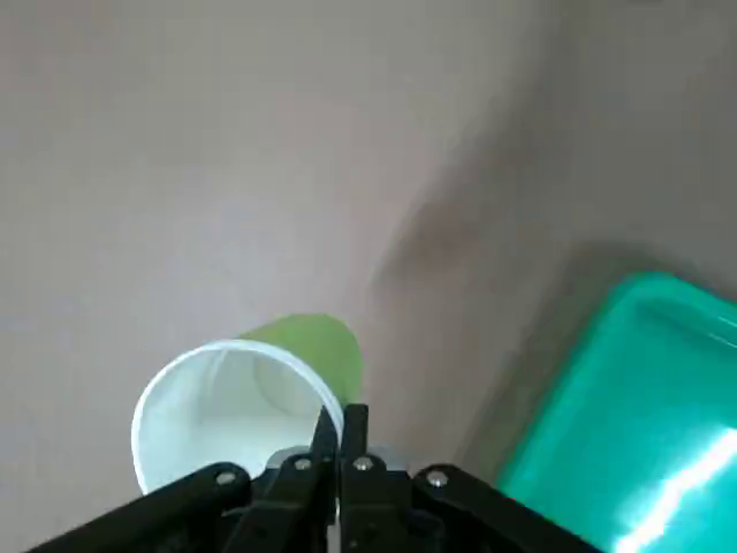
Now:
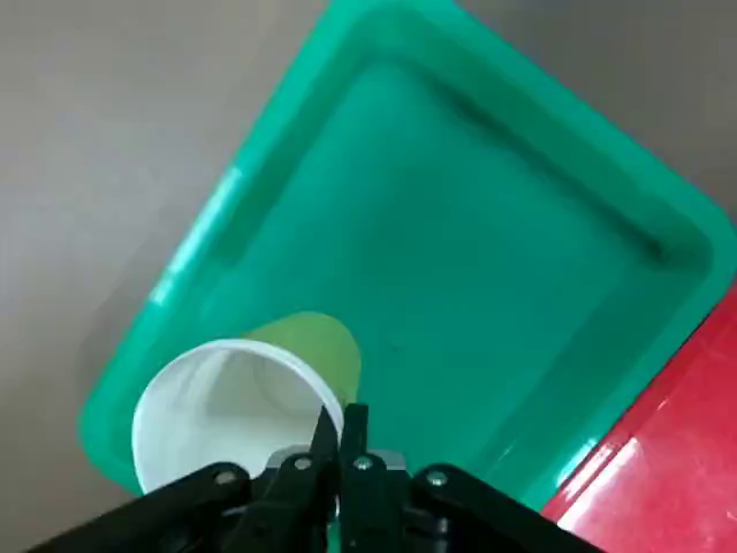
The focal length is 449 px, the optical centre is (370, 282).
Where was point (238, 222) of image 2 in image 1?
[524, 433]
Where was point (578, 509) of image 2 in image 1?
out of view
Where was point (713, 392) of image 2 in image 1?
out of view
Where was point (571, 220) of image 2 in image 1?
out of view
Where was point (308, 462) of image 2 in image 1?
on the gripper
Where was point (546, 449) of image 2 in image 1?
out of view
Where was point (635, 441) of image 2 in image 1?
out of view
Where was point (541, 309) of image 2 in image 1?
out of view
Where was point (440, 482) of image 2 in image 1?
on the gripper
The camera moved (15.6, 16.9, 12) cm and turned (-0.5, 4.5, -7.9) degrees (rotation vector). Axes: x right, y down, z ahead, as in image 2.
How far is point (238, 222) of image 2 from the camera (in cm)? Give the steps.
Match in image 1: (524, 433)
Lens distortion: small
Without the rotation = (524, 433) rotated by (0.5, -4.5, 7.9) degrees = (464, 442)
Disparity in x = 464 - 238 = 226 px
Pixels from centre = 464 - 370 = 94 px
Depth = (focal length · move right - pixels from centre · move ahead) / disparity = (449 · 15.6 - 94 · 12) / 226 = (7004.4 - 1128) / 226 = 5876.4 / 226 = 26.0 cm
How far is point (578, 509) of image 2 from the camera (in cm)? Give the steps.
Match in image 1: out of view, so can't triangulate
Estimated depth ≈ 29.8 cm
